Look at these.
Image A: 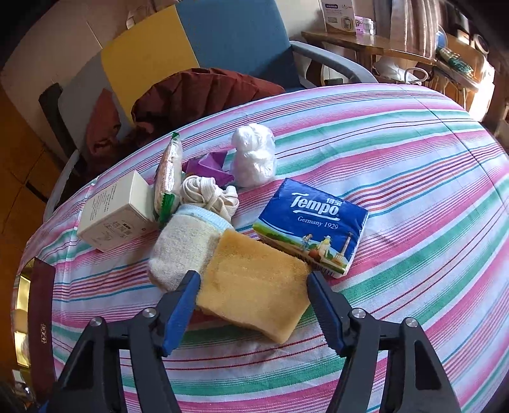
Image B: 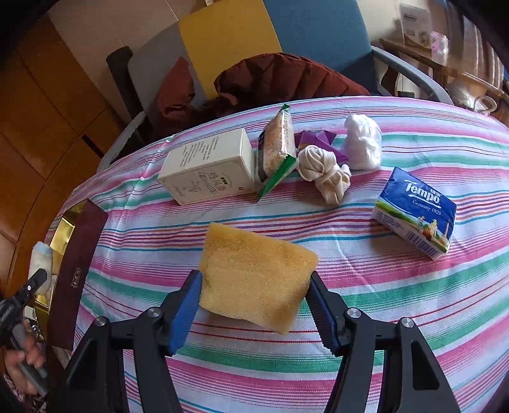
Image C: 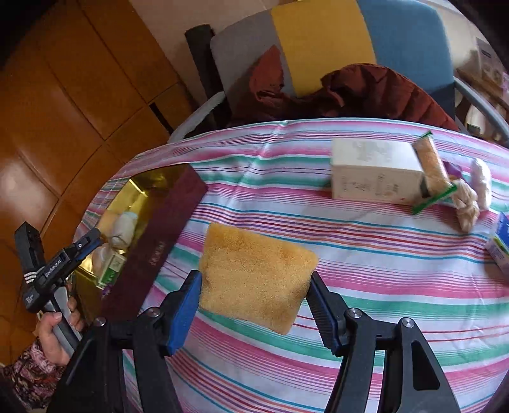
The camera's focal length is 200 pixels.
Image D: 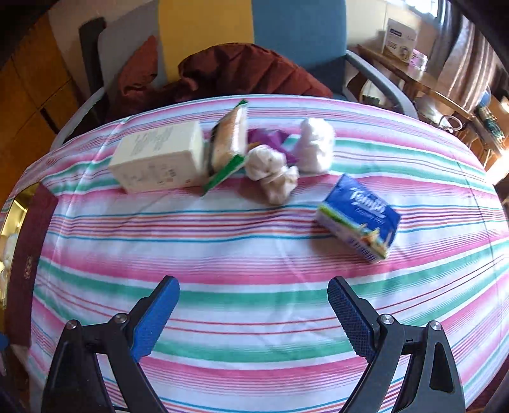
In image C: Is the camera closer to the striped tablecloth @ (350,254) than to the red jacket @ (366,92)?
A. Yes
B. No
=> A
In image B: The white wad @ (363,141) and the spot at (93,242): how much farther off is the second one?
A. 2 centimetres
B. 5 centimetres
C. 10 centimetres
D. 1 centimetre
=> C
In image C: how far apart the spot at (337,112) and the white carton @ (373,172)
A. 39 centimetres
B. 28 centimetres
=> A
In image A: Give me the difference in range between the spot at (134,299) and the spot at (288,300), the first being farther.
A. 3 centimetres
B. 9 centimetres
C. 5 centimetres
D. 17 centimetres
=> C
